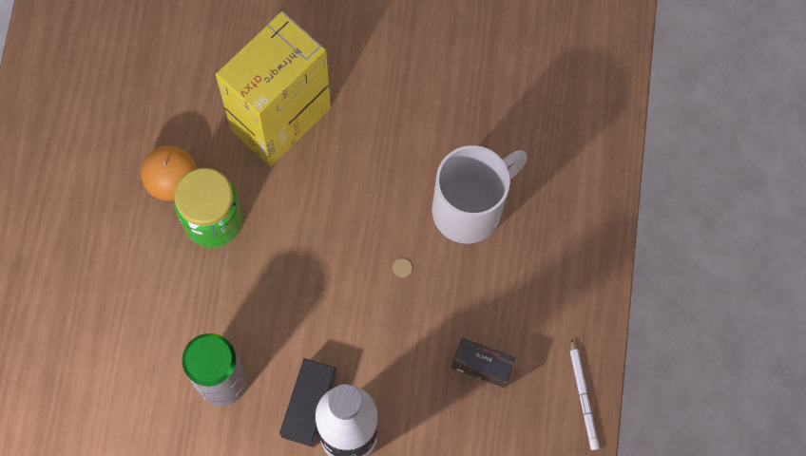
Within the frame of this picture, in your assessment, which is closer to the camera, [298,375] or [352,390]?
[352,390]

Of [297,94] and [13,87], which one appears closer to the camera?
[297,94]

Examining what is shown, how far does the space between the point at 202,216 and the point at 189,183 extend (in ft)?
0.124

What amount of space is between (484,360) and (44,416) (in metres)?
0.468

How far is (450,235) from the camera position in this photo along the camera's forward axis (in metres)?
1.608

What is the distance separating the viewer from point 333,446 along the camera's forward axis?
4.749 feet

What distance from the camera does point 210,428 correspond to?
61.57 inches

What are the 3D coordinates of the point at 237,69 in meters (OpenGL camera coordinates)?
(-0.167, 0.159, -1.490)

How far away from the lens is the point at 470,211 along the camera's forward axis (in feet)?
5.348

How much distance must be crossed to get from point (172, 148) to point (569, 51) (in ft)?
1.517

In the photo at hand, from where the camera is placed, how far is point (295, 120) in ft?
5.212

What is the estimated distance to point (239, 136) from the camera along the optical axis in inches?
64.59

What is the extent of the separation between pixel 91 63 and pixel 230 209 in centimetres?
27.3

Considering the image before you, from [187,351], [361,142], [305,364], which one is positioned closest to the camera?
[187,351]

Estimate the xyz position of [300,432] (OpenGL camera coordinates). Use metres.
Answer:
(-0.105, -0.211, -1.524)

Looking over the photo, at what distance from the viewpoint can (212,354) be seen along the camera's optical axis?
1.450m

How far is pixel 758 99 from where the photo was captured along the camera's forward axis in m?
2.363
